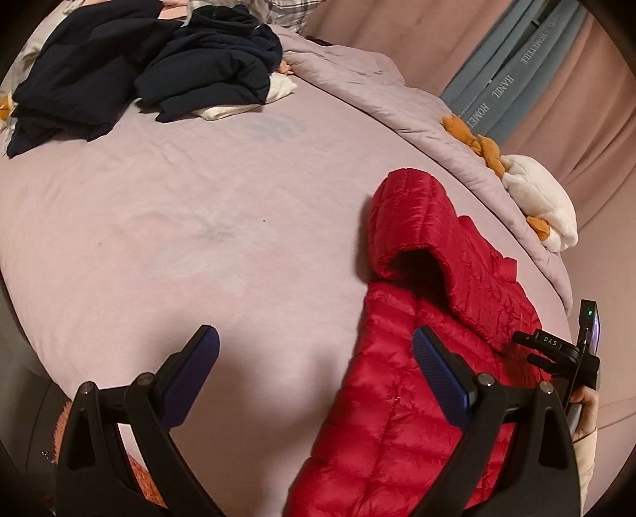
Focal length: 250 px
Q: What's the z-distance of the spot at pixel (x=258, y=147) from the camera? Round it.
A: 0.33 metres
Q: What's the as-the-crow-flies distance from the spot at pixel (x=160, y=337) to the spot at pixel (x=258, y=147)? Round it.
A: 0.29 metres
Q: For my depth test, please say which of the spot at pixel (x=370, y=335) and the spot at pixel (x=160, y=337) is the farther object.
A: the spot at pixel (x=370, y=335)
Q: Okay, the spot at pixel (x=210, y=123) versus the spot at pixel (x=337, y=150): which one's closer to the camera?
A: the spot at pixel (x=210, y=123)
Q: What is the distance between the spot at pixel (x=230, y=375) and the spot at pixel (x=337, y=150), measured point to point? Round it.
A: 0.39 metres
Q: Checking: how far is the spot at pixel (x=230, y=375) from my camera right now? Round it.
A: 0.17 metres
